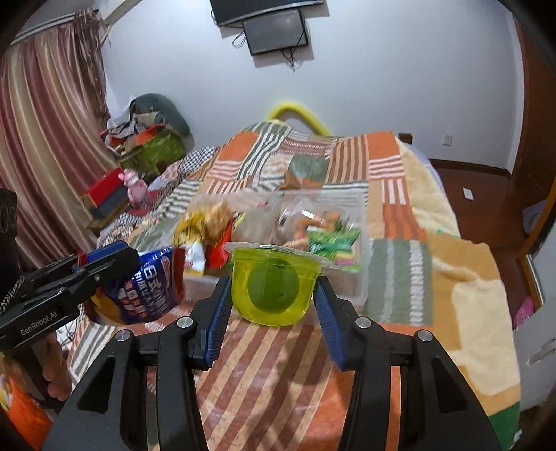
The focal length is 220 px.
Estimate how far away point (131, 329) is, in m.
0.259
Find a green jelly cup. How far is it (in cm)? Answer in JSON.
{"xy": [273, 284], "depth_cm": 10.0}
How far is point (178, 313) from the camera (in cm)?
26.1
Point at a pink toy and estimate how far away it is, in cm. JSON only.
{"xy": [138, 188], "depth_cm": 100.3}
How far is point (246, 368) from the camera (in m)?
0.189
